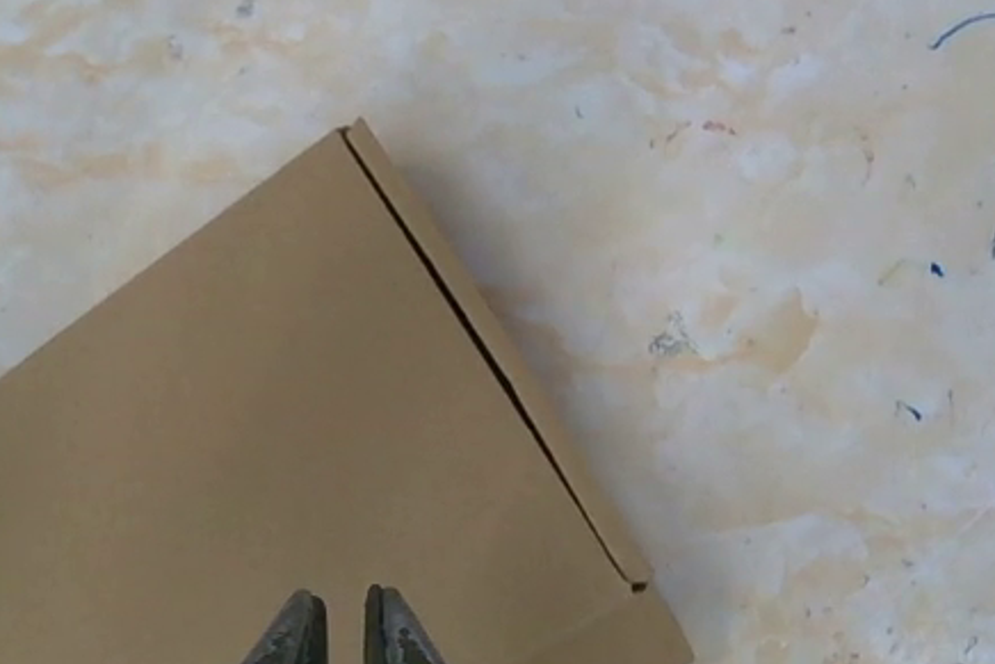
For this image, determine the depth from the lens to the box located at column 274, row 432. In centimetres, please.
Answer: 24
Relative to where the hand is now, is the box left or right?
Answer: left
